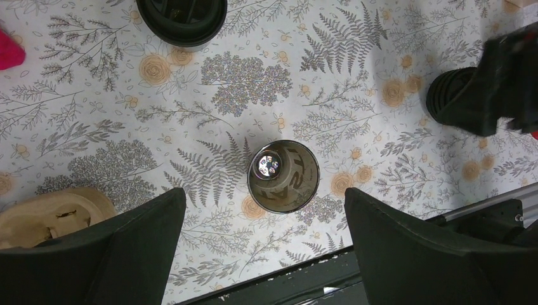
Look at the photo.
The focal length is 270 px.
Q1. Say the depth of the open black paper cup at <283, 175>. I need it in cm. Reply in plain English.
A1. 41.2 centimetres from the camera.

Q2. The open black paper cup at <283, 175>: left or right of the hand? Reply in plain English.
A2. Looks like right.

